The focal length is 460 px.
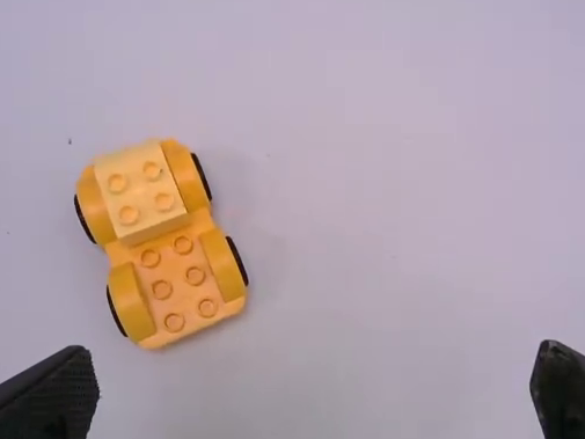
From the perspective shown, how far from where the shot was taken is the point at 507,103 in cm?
28.6

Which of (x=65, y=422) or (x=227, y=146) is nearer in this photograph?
(x=65, y=422)

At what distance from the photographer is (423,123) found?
27.5cm

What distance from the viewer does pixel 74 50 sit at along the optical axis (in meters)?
0.265

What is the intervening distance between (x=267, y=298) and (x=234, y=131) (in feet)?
0.315

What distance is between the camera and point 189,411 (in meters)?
0.216

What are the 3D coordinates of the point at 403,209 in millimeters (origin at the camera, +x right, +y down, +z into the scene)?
(63, -6, 257)

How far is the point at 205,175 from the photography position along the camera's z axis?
0.816ft

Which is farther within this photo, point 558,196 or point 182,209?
point 558,196

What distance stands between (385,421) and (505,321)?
0.085 m

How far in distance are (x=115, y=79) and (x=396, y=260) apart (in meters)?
0.190

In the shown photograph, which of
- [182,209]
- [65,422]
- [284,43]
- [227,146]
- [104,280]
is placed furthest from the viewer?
[284,43]

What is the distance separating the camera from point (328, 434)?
21.9cm

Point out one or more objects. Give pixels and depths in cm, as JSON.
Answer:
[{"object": "pale yellow block", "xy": [140, 191], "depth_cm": 20.3}]

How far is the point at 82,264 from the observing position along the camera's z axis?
0.230m

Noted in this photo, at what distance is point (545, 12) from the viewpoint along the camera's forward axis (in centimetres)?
31.5

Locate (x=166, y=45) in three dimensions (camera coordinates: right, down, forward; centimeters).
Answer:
(-7.6, -10.5, 27.2)

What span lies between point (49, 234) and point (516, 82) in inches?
11.60
